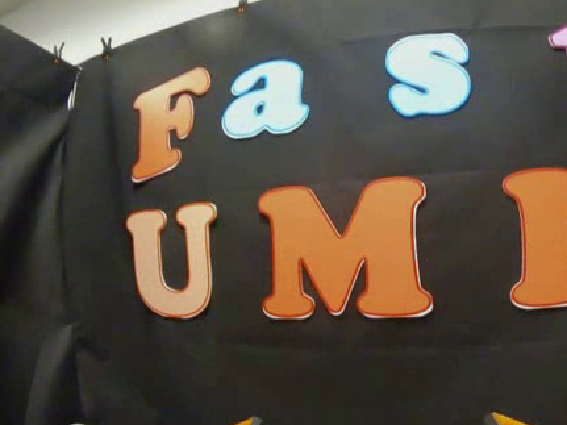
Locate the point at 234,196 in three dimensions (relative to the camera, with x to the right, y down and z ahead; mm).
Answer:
(-108, -40, 942)

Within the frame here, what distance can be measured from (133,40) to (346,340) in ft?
4.18

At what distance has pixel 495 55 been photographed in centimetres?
78.4

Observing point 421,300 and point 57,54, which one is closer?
point 421,300

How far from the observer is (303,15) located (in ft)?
3.35

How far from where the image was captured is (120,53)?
1.30 m

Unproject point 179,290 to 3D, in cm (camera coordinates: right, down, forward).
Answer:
(-24.3, 19.7, 95.7)

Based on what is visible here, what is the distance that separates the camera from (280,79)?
0.98 m

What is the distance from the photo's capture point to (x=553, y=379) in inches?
23.40

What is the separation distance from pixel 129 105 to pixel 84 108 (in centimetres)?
22.8

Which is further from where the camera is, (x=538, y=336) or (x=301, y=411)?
(x=301, y=411)

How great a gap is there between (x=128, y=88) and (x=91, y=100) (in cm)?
16.9

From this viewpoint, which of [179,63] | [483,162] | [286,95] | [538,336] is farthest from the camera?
[179,63]

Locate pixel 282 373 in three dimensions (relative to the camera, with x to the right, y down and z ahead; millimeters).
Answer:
(-14, 365, 809)

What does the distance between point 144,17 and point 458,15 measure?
1.23 m

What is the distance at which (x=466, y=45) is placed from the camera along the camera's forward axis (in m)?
0.82

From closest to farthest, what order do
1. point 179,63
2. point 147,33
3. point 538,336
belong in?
point 538,336
point 179,63
point 147,33

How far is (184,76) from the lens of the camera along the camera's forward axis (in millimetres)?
1121

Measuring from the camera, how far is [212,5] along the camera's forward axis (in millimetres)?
1334

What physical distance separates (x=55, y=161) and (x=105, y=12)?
42.39 inches

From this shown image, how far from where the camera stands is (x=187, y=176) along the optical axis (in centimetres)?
101.6

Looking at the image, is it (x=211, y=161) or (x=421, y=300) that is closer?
(x=421, y=300)

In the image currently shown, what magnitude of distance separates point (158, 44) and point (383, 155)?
86.9cm
